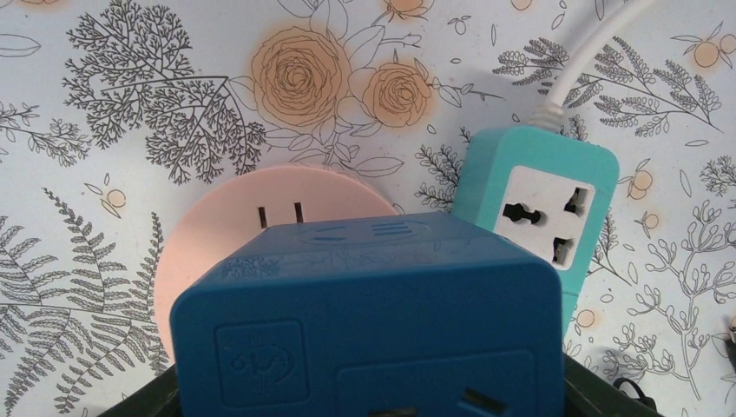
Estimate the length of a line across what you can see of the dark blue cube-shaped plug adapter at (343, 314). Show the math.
True span ≈ 5.8 cm
Endpoints: (170, 314), (561, 314)
Span in pixels = 561 - 170 = 391 px
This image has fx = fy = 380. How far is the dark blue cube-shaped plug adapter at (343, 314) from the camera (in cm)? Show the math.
Depth = focal length · true span / span in pixels = 380 · 5.8 / 391 = 5.6 cm
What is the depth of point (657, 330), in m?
0.184
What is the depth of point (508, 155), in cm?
13.4
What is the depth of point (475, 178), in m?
0.146
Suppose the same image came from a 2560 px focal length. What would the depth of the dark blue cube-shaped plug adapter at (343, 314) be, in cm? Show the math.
Depth = focal length · true span / span in pixels = 2560 · 5.8 / 391 = 38.0 cm
